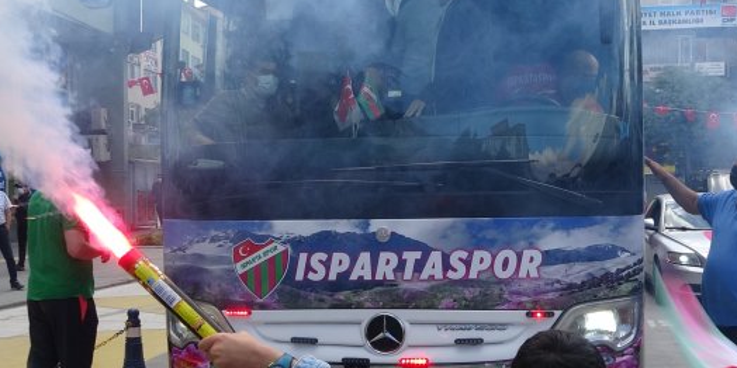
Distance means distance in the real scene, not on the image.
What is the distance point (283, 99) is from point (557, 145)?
145 cm

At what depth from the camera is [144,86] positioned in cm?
1327

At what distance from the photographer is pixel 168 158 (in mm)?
5038

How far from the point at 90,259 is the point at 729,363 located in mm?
4385

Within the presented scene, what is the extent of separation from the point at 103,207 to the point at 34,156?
0.49 m

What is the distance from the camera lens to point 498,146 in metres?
4.54

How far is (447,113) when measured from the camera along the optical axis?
15.2ft

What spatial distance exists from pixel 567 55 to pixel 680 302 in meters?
2.34

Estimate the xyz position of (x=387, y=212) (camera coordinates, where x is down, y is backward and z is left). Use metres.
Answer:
(0.14, -4.53, -0.10)

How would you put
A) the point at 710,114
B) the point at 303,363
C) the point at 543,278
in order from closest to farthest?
the point at 303,363, the point at 543,278, the point at 710,114

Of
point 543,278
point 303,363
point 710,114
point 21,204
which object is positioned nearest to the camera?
point 303,363

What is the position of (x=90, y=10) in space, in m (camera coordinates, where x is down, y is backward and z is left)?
(-0.95, -5.21, 1.53)

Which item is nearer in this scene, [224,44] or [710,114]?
[224,44]

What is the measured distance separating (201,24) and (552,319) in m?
2.50

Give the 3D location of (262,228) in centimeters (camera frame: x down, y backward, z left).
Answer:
(23, -468, 54)

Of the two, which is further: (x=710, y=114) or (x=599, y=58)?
(x=710, y=114)

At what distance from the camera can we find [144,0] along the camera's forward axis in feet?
16.1

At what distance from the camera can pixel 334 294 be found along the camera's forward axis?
457 centimetres

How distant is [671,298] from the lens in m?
2.65

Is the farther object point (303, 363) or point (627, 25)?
point (627, 25)

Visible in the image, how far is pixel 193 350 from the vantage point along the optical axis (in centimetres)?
486

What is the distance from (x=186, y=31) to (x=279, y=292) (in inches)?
59.5

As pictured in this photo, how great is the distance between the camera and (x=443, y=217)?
4482 millimetres
